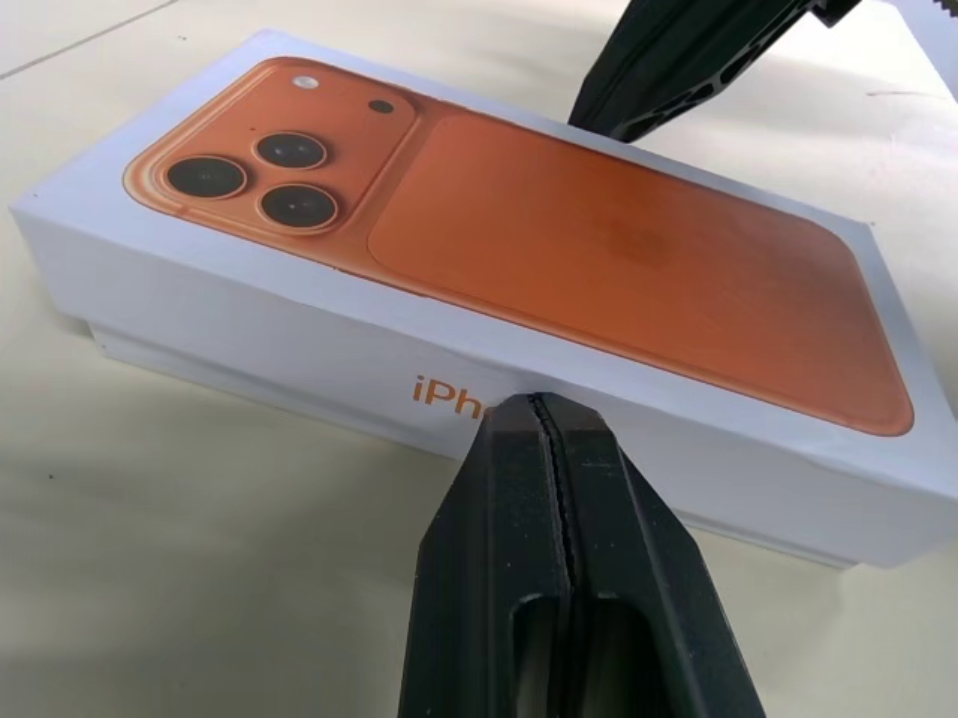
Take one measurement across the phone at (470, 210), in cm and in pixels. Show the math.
Real size ≈ 15.3 cm
Edge pixels: (186, 121), (886, 341)
Size in pixels = √((886 − 186)² + (341 − 121)²) = 734 px
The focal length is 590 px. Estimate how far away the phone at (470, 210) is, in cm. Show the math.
Depth = focal length × real size / size in pixels = 590 × 15.3 / 734 = 12.3 cm
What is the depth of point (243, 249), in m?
0.099
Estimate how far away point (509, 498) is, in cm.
6.5
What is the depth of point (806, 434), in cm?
9.8
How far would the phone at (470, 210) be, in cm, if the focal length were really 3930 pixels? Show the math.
Depth = focal length × real size / size in pixels = 3930 × 15.3 / 734 = 81.9 cm
